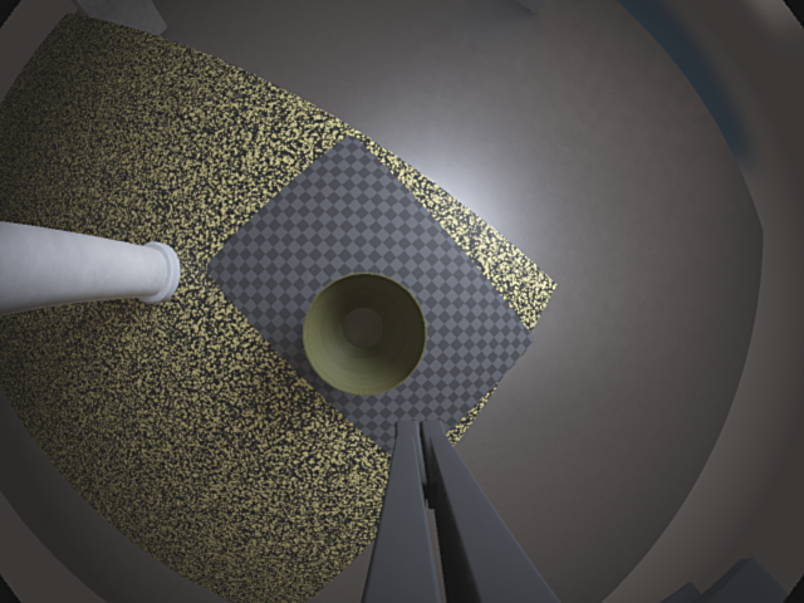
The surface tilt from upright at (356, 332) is 90°.
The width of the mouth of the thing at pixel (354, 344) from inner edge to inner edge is 13.5 centimetres.
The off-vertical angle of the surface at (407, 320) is 29°.
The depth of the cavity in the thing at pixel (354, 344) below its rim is 7.2 centimetres.
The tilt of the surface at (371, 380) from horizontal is 63°.
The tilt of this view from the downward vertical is 10°.
